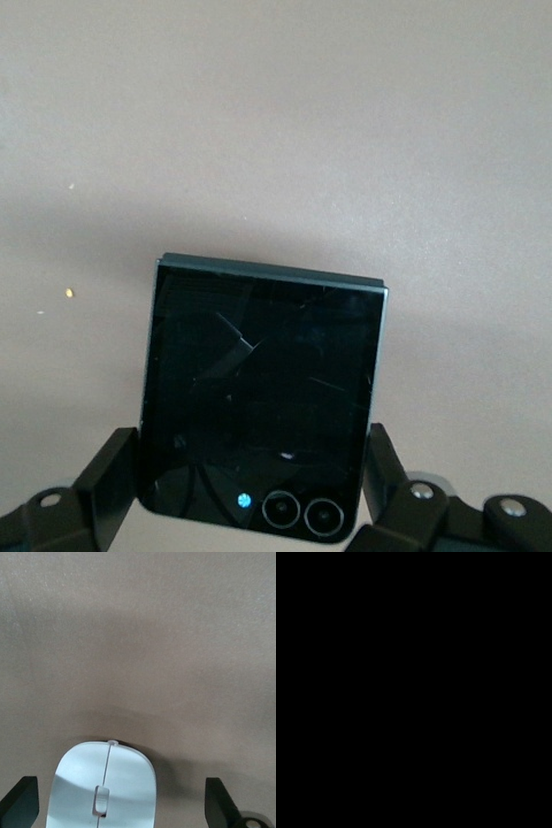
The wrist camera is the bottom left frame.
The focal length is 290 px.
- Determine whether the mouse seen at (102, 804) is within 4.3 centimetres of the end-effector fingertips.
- yep
